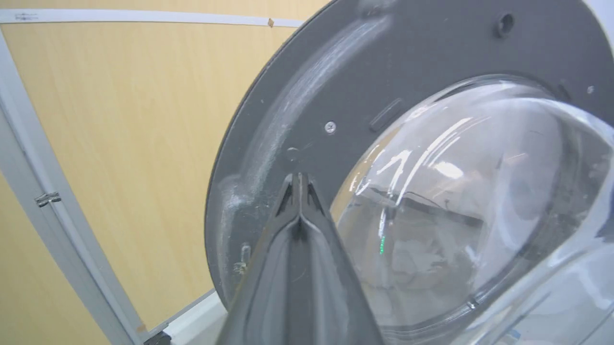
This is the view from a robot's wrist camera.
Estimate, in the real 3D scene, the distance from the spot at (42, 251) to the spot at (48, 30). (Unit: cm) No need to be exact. 38 centimetres
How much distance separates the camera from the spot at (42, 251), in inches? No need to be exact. 16 inches
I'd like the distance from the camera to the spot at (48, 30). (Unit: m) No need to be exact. 0.34 metres
